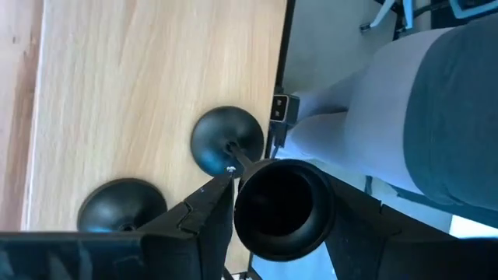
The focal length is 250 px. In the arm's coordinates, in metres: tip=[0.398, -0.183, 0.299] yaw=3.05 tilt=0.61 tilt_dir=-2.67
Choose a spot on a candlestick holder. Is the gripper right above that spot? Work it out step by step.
Candlestick holder: pixel (282, 209)
Spot straight below the gripper: (182, 157)
Offset right in the picture ≈ -0.012 m, ignoring height (the point only appears right of the landing spot because of the viewpoint)
Offset up in the picture ≈ -0.002 m
Picture right, in the arm's axes = (cos(yaw), sin(yaw)) = (cos(3.05), sin(3.05)) = (-0.996, 0.091)
Picture up, in the arm's axes = (-sin(yaw), cos(yaw)) = (-0.091, -0.996)
Move = offset right × picture right + offset up × picture up = -0.012 × (-0.996, 0.091) + (-0.002) × (-0.091, -0.996) = (0.012, 0.001) m
Goal = tip + move = (0.398, -0.183) + (0.012, 0.001) = (0.410, -0.182) m
Distance to move = √(0.012² + 0.001²) = 0.012 m
Lined up (within 0.02 m)? 0.012 < 0.02, so yes
